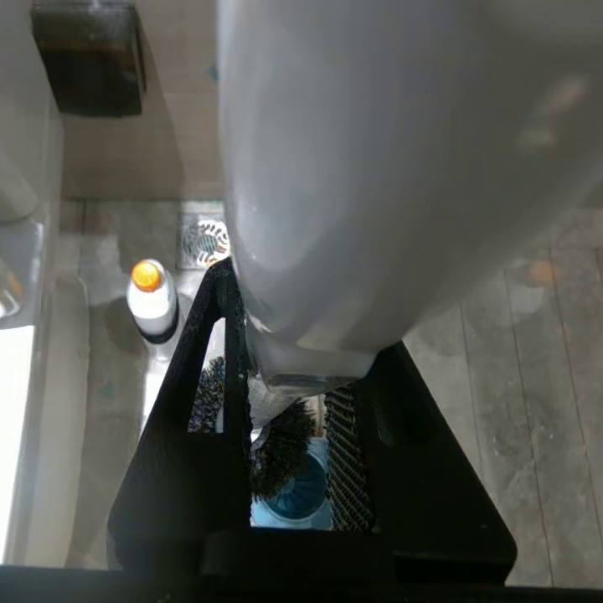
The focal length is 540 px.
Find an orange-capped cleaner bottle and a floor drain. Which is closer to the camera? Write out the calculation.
Orange-capped cleaner bottle: at (152, 302), depth: about 62.8 cm
Floor drain: at (205, 241), depth: about 91.9 cm
Depths: 62.8 < 91.9
Closer to the camera: orange-capped cleaner bottle
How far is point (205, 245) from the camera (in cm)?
91.7
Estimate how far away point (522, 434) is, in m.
0.804
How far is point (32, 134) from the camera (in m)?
0.431
